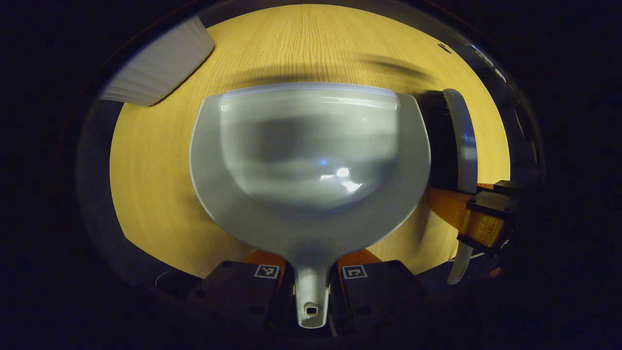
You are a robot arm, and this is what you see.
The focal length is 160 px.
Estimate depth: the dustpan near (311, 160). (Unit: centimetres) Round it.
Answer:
Roughly 14 centimetres
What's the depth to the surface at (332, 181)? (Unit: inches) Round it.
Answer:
Roughly 6 inches
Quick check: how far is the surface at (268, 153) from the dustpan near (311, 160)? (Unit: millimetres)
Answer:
Roughly 42 millimetres
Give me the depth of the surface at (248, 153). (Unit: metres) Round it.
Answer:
Roughly 0.14 metres
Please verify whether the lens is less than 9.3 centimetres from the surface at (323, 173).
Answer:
No
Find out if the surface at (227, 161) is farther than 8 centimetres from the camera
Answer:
Yes
